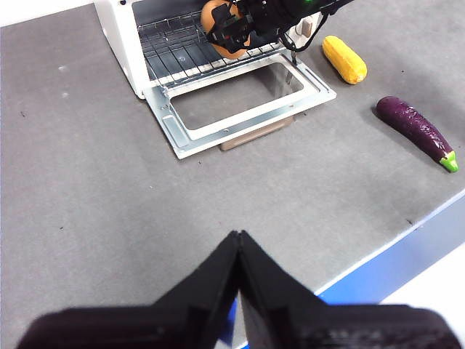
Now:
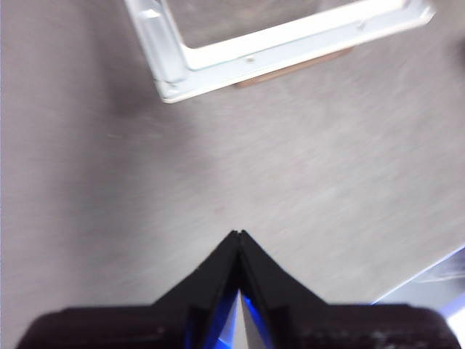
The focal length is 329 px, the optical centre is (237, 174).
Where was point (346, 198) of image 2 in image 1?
[306, 208]
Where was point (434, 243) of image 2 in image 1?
[377, 232]
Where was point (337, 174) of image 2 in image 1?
[297, 194]
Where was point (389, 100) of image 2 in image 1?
[325, 147]
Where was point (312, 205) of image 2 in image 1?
[282, 214]
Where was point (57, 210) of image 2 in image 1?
[119, 230]
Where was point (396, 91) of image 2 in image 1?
[329, 142]
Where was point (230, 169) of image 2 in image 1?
[224, 198]
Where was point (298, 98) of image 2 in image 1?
[264, 153]
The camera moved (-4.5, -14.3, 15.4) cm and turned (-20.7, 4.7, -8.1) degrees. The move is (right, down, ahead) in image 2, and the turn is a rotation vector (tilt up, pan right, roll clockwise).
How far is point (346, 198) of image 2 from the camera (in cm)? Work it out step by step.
Match in image 1: (306, 208)
Lens distortion: small
Corrected for the turn = (306, 208) rotated by (20.7, -4.7, 8.1) degrees = (282, 96)
Shift in y = 96 − 198 = -102 px
Pixels from centre = 96 − 174 = -78 px
Depth = (focal length × move down − pixels from centre × move ahead) / shift = (329 × (-14.3) − (-78) × 15.4) / (-102) = (-4704.7 − (-1201.2)) / (-102) = -3503.5 / (-102) = 34.3 cm
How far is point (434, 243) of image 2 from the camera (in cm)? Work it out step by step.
Match in image 1: (377, 232)
Lens distortion: small
Corrected for the turn = (377, 232) rotated by (20.7, -4.7, 8.1) degrees = (344, 129)
Shift in y = 129 − 243 = -114 px
Pixels from centre = 129 − 174 = -45 px
Depth = (focal length × move down − pixels from centre × move ahead) / shift = (329 × (-14.3) − (-45) × 15.4) / (-114) = (-4704.7 − (-693)) / (-114) = -4011.7 / (-114) = 35.2 cm
